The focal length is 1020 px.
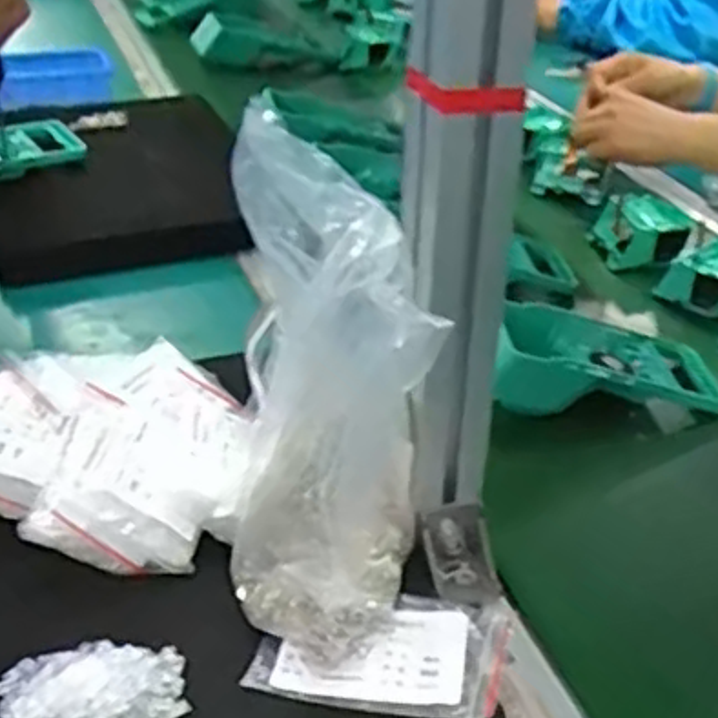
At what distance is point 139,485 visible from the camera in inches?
21.21

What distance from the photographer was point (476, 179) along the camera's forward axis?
45.3 cm

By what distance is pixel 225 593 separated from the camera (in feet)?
1.704

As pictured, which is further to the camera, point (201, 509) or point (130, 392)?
point (130, 392)

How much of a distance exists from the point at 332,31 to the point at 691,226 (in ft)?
2.763

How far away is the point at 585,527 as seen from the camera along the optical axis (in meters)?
0.604

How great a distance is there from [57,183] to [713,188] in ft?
2.129

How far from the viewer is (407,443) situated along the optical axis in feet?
1.628

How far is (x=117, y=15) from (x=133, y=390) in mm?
1088

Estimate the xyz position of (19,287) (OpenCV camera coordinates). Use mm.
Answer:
(-264, -55, 820)

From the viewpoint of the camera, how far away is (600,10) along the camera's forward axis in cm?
147.9

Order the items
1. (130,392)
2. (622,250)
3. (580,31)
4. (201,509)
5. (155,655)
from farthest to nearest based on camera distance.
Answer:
(580,31), (622,250), (130,392), (201,509), (155,655)

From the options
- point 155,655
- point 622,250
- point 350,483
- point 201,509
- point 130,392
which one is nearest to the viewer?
point 350,483

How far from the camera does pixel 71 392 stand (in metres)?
0.606

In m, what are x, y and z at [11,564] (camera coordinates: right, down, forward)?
(-0.176, 0.105, 0.527)

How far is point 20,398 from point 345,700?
0.865ft

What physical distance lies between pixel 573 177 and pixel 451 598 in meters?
0.629

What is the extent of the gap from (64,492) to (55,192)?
573 mm

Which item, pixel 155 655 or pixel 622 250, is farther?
pixel 622 250

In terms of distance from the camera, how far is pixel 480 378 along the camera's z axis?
1.686 ft

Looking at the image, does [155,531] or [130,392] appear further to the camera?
[130,392]

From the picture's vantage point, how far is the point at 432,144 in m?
0.448

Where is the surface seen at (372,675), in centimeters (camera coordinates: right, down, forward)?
(0.6, 14.9, 47.2)
